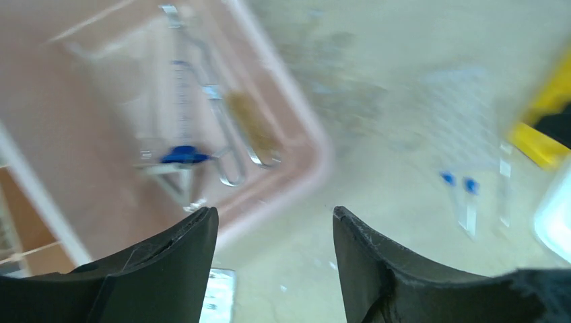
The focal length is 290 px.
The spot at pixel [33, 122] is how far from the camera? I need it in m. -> Depth: 0.238 metres.
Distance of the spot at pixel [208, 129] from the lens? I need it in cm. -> It's roughly 36.3 centimetres from the lens.
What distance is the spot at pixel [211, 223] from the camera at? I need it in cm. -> Estimated at 13.4 centimetres.
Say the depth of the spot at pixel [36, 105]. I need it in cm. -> Around 25.3 centimetres.
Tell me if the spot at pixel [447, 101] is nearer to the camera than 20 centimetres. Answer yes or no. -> No.
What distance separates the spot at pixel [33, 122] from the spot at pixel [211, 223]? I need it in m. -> Around 0.214 metres, point to point.
